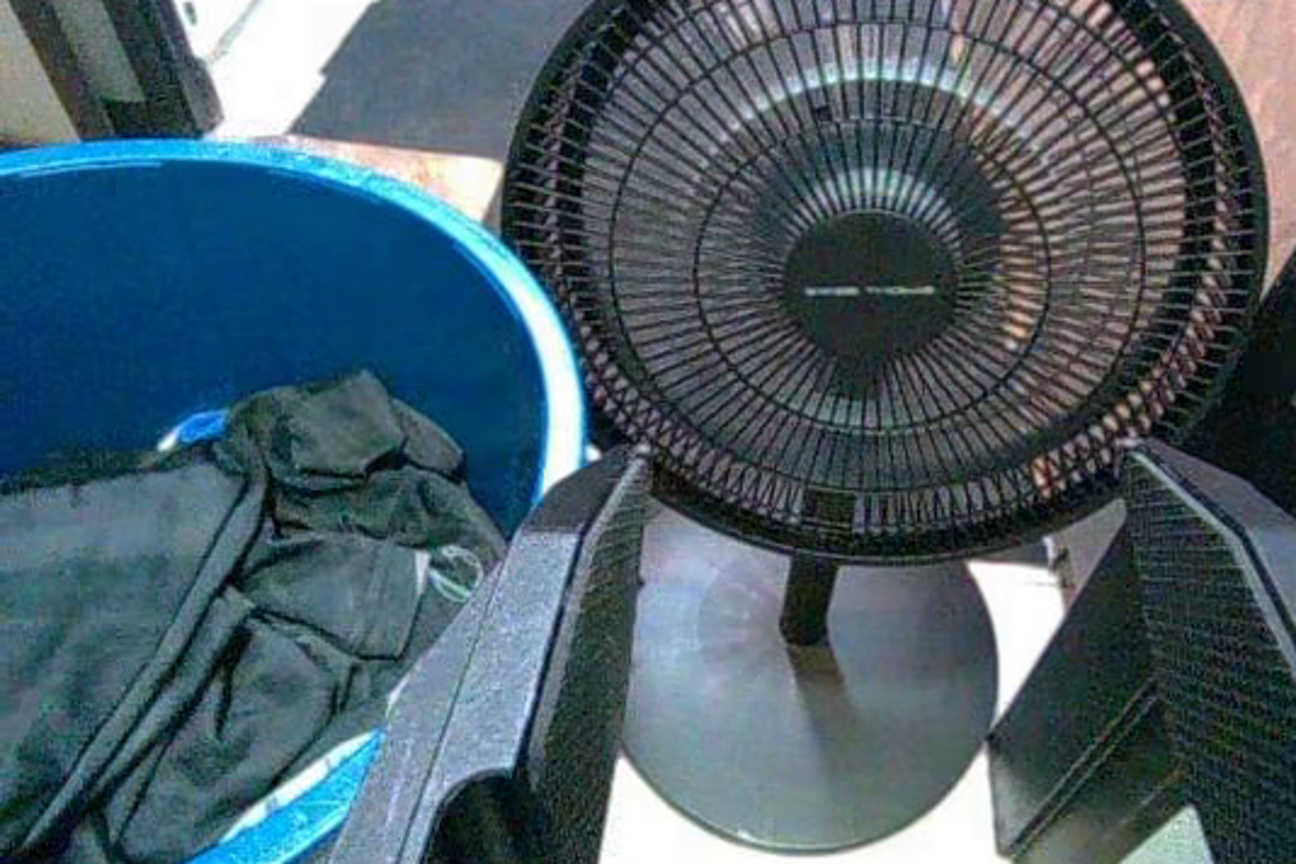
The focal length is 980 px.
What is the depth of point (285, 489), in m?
0.431
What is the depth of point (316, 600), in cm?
39.6
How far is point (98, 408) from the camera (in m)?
0.440
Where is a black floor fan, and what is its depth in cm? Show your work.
Position in the image: (887, 200)
Opposite edges: (519, 129), (1093, 506)
Size in pixels = sqrt((1093 - 519)^2 + (506 - 129)^2) = 687 px
True size ≈ 32.8 cm
Depth = focal length * true size / size in pixels = 980 * 32.8 / 687 = 46.8 cm
